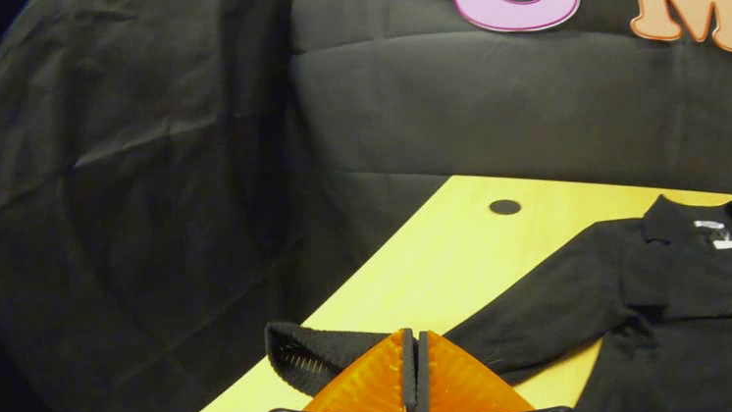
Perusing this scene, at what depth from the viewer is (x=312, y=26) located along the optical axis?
66.1cm

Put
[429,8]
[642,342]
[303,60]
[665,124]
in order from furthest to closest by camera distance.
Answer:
[303,60] > [429,8] > [665,124] > [642,342]

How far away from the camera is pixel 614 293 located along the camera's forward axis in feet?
0.651

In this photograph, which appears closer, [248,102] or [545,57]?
[545,57]

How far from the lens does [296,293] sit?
27.40 inches

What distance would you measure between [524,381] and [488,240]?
8.33 inches

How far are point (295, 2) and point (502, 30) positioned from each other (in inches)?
21.72

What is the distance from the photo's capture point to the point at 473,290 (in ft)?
0.889

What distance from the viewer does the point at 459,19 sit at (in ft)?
1.618

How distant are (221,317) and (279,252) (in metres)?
0.212

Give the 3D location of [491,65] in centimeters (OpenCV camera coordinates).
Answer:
(22.9, -31.0, 50.4)

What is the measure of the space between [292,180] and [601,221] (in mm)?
645

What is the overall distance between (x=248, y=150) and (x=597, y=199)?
2.110ft

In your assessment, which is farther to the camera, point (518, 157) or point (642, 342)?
point (518, 157)

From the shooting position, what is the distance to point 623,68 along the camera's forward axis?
0.361m

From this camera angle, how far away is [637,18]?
0.290 m

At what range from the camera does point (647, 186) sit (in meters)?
0.422

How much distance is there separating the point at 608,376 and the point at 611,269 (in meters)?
0.142

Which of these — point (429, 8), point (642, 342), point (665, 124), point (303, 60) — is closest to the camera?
point (642, 342)

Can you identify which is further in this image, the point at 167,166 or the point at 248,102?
the point at 248,102

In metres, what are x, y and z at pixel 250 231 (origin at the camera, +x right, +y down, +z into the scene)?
(-0.233, 0.056, 0.591)

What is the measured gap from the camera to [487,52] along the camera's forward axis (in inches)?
19.51

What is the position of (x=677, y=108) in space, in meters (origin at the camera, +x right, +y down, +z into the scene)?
(0.559, -0.208, 0.321)
